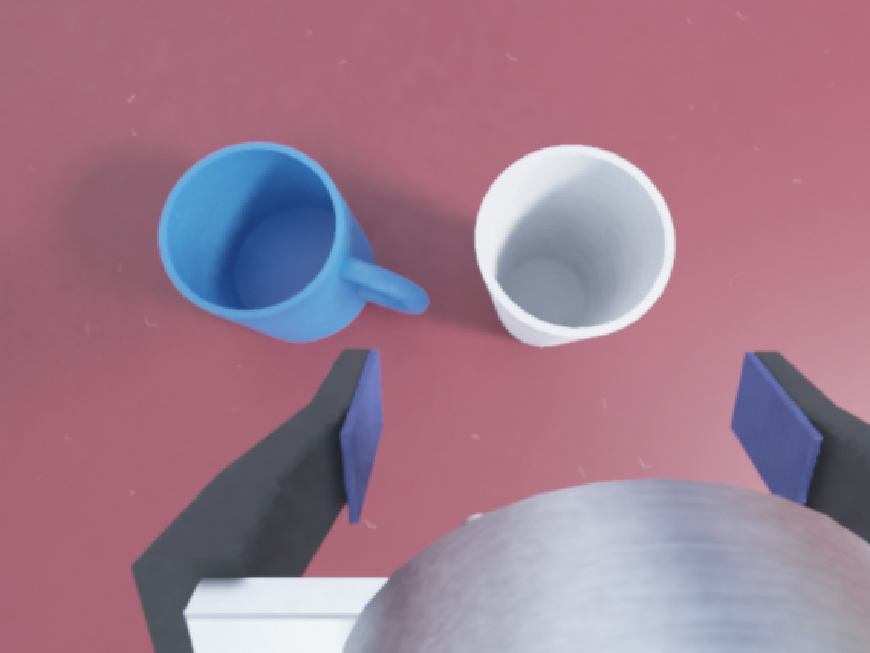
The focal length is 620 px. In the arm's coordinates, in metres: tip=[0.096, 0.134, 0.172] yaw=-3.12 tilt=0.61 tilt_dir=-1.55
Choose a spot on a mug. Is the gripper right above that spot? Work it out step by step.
Mug: pixel (274, 245)
Spot straight below the gripper: (514, 406)
Gap right in the image ≈ -0.127 m
Gap up in the image ≈ 0.083 m
Image right, in the arm's axes = (cos(yaw), sin(yaw)) = (cos(-3.12), sin(-3.12)) = (-1.000, -0.022)
Image up, in the arm's axes = (-sin(yaw), cos(yaw)) = (0.022, -1.000)
Move = gap right × image right + gap up × image up = -0.127 × (-1.000, -0.022) + 0.083 × (0.022, -1.000) = (0.129, -0.080) m
Goal = tip + move = (0.096, 0.134) + (0.129, -0.080) = (0.225, 0.054) m
Distance to move = √(0.129² + (-0.080)²) = 0.152 m
Lined up (within 0.02 m)? 0.152 ≥ 0.02, so no
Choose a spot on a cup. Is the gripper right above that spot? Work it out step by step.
Cup: pixel (572, 245)
Spot straight below the gripper: (514, 406)
Gap right in the image ≈ 0.027 m
Gap up in the image ≈ 0.075 m
Image right, in the arm's axes = (cos(yaw), sin(yaw)) = (cos(-3.12), sin(-3.12)) = (-1.000, -0.022)
Image up, in the arm's axes = (-sin(yaw), cos(yaw)) = (0.022, -1.000)
Move = gap right × image right + gap up × image up = 0.027 × (-1.000, -0.022) + 0.075 × (0.022, -1.000) = (-0.025, -0.076) m
Goal = tip + move = (0.096, 0.134) + (-0.025, -0.076) = (0.071, 0.058) m
Distance to move = √((-0.025)² + (-0.076)²) = 0.080 m
Lined up (within 0.02 m)? 0.080 ≥ 0.02, so no
